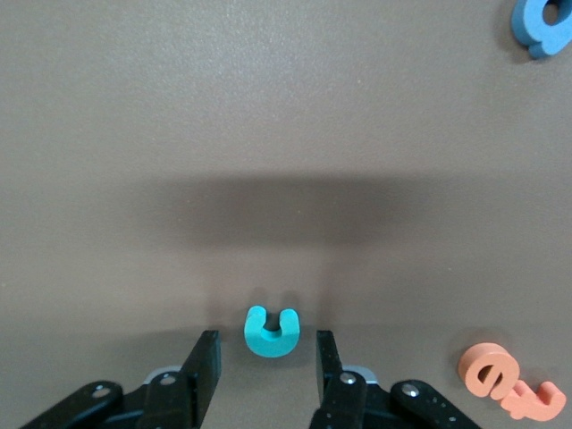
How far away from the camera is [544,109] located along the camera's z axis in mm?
136

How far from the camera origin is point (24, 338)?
157 millimetres

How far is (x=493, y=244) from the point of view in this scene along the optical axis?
15.0 cm

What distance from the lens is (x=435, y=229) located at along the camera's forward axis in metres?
0.15

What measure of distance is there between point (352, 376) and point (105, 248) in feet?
0.37

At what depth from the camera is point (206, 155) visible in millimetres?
138

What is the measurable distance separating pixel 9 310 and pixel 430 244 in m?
0.19

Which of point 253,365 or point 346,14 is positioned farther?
point 253,365

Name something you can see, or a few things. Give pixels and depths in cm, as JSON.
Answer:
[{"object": "small orange foam letter", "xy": [505, 385], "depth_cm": 16.4}]

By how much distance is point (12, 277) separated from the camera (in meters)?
0.15

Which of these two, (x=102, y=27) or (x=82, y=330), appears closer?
(x=102, y=27)

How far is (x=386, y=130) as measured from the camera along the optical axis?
0.14 metres

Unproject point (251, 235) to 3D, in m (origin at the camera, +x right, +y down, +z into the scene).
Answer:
(-0.016, 0.007, 0.147)

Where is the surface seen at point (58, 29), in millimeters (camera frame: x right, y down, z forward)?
(-84, -70, 126)

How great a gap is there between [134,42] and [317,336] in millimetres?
139

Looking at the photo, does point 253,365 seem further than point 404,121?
Yes

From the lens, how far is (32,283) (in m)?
0.15

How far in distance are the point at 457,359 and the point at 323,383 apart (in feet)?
0.27
